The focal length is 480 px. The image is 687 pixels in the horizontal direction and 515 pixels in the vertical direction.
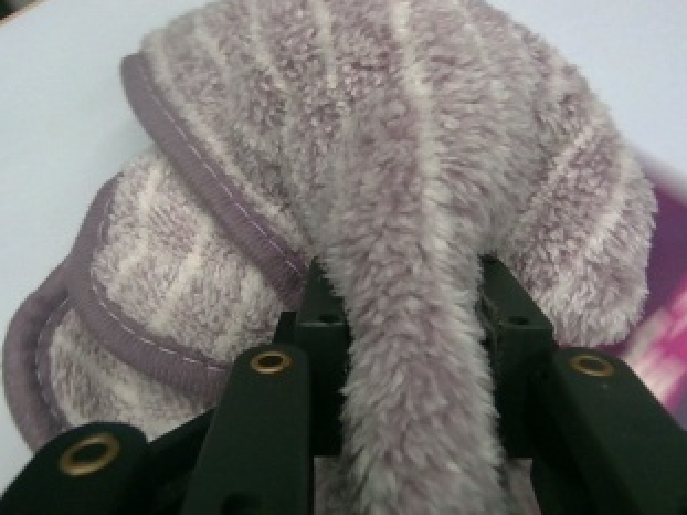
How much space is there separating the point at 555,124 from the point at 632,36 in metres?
0.10

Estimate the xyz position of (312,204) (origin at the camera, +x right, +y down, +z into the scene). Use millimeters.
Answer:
(-6, -11, 97)

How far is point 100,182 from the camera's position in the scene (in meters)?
0.16

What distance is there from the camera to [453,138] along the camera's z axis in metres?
0.09

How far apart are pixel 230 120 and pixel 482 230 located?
0.07 metres

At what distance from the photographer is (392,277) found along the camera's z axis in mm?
75

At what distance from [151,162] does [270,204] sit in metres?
0.04

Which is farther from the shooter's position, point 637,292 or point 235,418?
point 637,292

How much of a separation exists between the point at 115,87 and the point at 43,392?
122 millimetres

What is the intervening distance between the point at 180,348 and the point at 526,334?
2.78 inches

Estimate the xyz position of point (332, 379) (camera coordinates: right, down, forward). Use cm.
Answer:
(-0.2, 1.9, 7.6)

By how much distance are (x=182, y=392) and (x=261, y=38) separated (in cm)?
8.3

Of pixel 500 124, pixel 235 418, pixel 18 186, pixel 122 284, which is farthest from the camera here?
pixel 18 186

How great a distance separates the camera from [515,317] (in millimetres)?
73

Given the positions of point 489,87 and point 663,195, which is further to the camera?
point 663,195

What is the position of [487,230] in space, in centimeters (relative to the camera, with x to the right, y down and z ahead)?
(2.6, -0.5, 8.6)

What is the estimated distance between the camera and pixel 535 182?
0.311 ft

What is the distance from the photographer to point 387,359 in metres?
0.07

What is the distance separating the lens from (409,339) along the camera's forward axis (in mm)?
69

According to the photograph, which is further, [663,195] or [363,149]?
[663,195]

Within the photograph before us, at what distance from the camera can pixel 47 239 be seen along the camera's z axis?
0.15 meters

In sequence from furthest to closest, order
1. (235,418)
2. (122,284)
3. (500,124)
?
(122,284)
(500,124)
(235,418)

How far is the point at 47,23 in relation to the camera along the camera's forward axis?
20.5 cm
